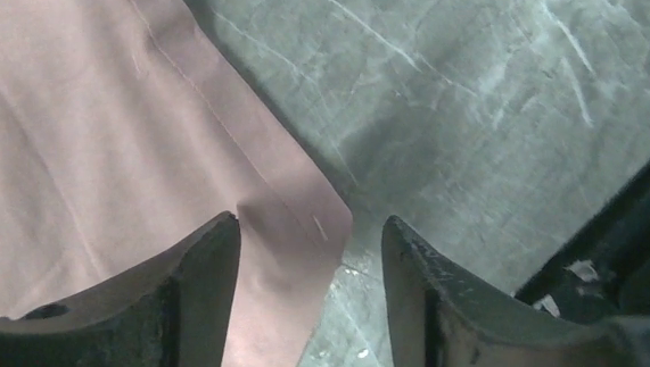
what is distance of pixel column 633, row 52 to the camera
A rough figure will do.
Answer: 15 centimetres
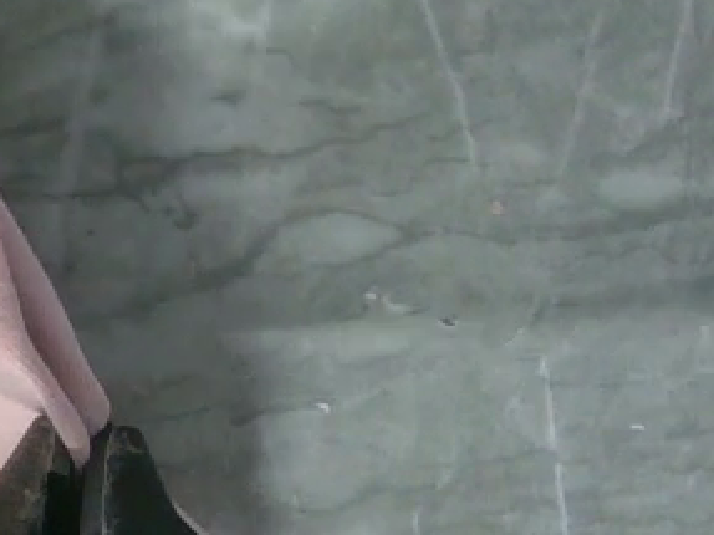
what is distance of pixel column 108, row 48 to the camera
A rough figure will do.
Answer: 14 centimetres
